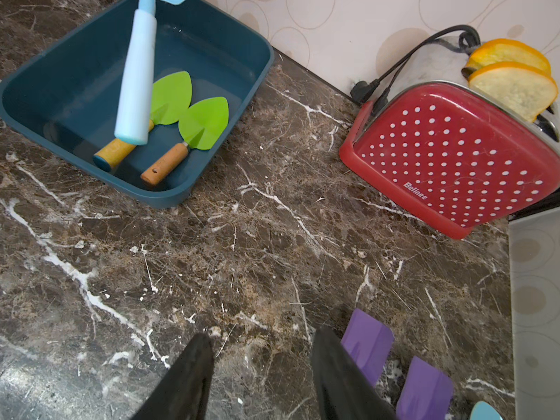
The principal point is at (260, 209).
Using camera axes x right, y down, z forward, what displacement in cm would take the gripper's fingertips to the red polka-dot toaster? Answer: (26.3, -12.9, 24.5)
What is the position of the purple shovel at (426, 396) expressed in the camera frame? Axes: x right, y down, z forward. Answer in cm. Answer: (21.9, 23.4, 31.5)
